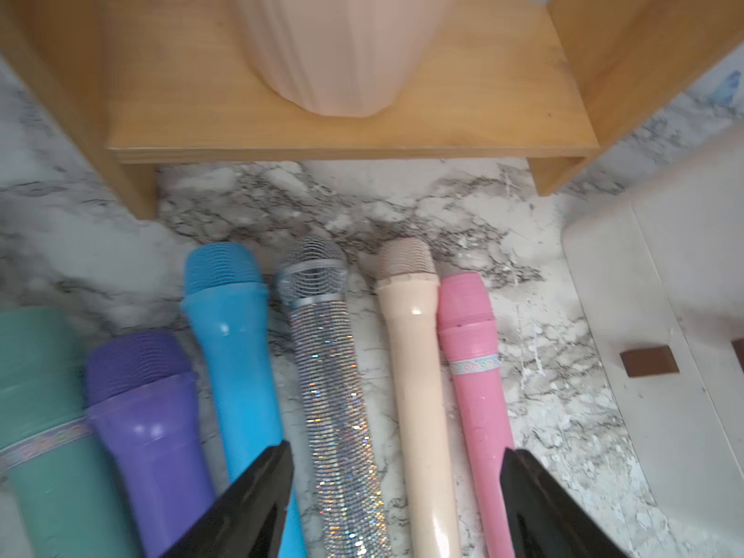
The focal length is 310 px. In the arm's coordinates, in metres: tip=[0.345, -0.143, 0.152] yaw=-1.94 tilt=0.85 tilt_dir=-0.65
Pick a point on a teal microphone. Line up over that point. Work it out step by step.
Teal microphone: pixel (36, 424)
Where the gripper would land: (343, 432)
Error right in the picture ≈ -0.147 m
Error up in the picture ≈ 0.008 m
Picture right, in the arm's axes = (cos(yaw), sin(yaw)) = (cos(-1.94), sin(-1.94)) = (-0.361, -0.933)
Picture up, in the arm's axes = (-sin(yaw), cos(yaw)) = (0.933, -0.361)
Move = error right · picture right + error up · picture up = -0.147 · (-0.361, -0.933) + 0.008 · (0.933, -0.361) = (0.061, 0.134) m
Target = tip + move = (0.345, -0.143) + (0.061, 0.134) = (0.406, -0.009) m
Length of the move = √(0.061² + 0.134²) = 0.147 m
Already lined up (within 0.02 m)? 0.147 ≥ 0.02, so no
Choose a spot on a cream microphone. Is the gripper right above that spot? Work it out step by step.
Cream microphone: pixel (415, 362)
Where the gripper would land: (343, 432)
Error right in the picture ≈ 0.048 m
Error up in the picture ≈ 0.041 m
Picture right, in the arm's axes = (cos(yaw), sin(yaw)) = (cos(-1.94), sin(-1.94)) = (-0.361, -0.933)
Picture up, in the arm's axes = (-sin(yaw), cos(yaw)) = (0.933, -0.361)
Move = error right · picture right + error up · picture up = 0.048 · (-0.361, -0.933) + 0.041 · (0.933, -0.361) = (0.021, -0.060) m
Target = tip + move = (0.345, -0.143) + (0.021, -0.060) = (0.366, -0.203) m
Length of the move = √(0.021² + (-0.060)²) = 0.064 m
Lined up (within 0.02 m)? 0.064 ≥ 0.02, so no
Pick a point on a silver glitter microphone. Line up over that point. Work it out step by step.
Silver glitter microphone: pixel (331, 386)
Where the gripper would land: (343, 432)
Error right in the picture ≈ -0.008 m
Error up in the picture ≈ 0.025 m
Picture right, in the arm's axes = (cos(yaw), sin(yaw)) = (cos(-1.94), sin(-1.94)) = (-0.361, -0.933)
Picture up, in the arm's axes = (-sin(yaw), cos(yaw)) = (0.933, -0.361)
Move = error right · picture right + error up · picture up = -0.008 · (-0.361, -0.933) + 0.025 · (0.933, -0.361) = (0.026, -0.002) m
Target = tip + move = (0.345, -0.143) + (0.026, -0.002) = (0.371, -0.145) m
Length of the move = √(0.026² + (-0.002)²) = 0.026 m
Already lined up (within 0.02 m)? 0.026 ≥ 0.02, so no
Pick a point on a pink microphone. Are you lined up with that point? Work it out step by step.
Pink microphone: pixel (474, 377)
Where the gripper would land: (343, 432)
Error right in the picture ≈ 0.093 m
Error up in the picture ≈ 0.032 m
Picture right, in the arm's axes = (cos(yaw), sin(yaw)) = (cos(-1.94), sin(-1.94)) = (-0.361, -0.933)
Picture up, in the arm's axes = (-sin(yaw), cos(yaw)) = (0.933, -0.361)
Move = error right · picture right + error up · picture up = 0.093 · (-0.361, -0.933) + 0.032 · (0.933, -0.361) = (-0.004, -0.098) m
Target = tip + move = (0.345, -0.143) + (-0.004, -0.098) = (0.341, -0.241) m
Length of the move = √((-0.004)² + (-0.098)²) = 0.098 m
Lined up (within 0.02 m)? 0.098 ≥ 0.02, so no
